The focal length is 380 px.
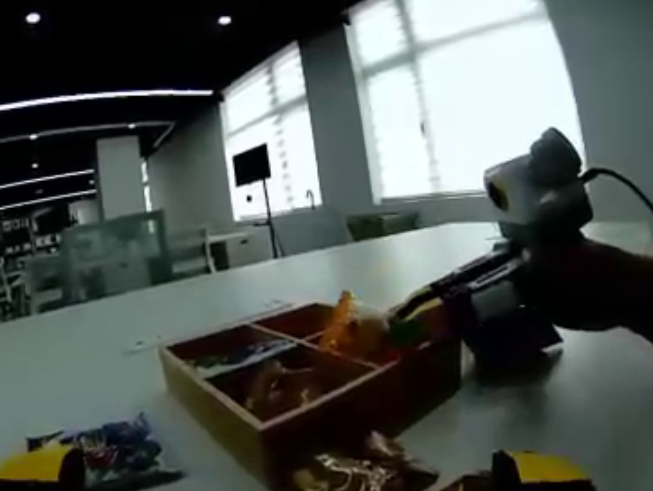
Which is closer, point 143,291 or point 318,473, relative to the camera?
point 318,473

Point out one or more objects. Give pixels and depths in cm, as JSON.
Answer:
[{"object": "colourful packet", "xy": [101, 453], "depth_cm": 19.2}, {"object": "tray", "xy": [224, 425], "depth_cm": 22.7}]

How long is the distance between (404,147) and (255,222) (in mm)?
2146

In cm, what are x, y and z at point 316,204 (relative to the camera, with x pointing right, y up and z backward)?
(-9.3, 39.6, -368.3)

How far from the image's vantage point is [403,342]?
27.4 cm

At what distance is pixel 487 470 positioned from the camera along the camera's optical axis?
183 millimetres

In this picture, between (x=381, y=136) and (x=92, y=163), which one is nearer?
(x=381, y=136)

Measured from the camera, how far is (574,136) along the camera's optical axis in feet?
6.236

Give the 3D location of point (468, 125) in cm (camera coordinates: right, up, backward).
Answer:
(101.6, 85.8, -246.9)

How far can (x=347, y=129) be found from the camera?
126.91 inches

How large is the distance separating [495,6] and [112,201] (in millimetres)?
5314

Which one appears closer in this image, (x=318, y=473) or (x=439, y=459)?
(x=318, y=473)

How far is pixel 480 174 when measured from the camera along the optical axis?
2.470 metres

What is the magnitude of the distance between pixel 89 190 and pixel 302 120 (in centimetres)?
388.9

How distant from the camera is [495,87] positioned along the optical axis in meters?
2.246

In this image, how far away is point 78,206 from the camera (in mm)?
5098

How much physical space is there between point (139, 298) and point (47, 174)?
5.776 m

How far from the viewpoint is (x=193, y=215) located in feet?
17.929
